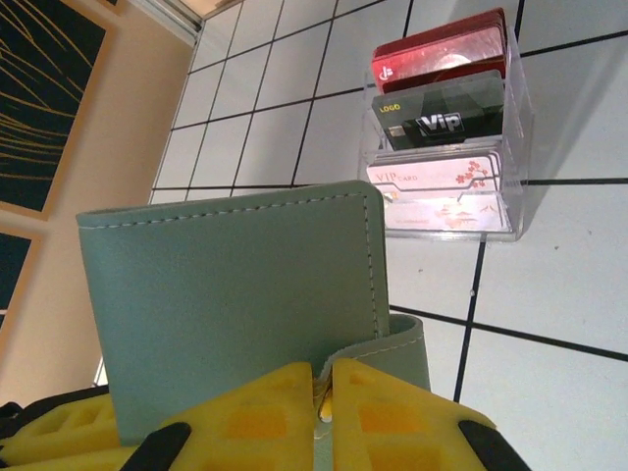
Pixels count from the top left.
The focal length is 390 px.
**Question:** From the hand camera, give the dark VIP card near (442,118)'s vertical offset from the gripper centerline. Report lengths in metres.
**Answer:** 0.030 meters up

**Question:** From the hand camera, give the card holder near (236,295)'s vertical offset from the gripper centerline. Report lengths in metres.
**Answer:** 0.021 meters up

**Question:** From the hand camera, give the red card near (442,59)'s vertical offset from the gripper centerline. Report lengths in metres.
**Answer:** 0.066 meters up

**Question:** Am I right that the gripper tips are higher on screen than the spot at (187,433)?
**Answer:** yep

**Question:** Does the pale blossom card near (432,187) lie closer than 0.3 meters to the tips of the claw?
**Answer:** yep

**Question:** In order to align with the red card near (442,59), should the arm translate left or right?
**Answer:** right

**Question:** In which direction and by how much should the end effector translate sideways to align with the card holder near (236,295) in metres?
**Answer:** 0.020 meters to the left

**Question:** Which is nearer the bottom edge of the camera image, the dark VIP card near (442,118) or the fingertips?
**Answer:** the fingertips

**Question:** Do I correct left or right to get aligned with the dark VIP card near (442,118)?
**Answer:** right

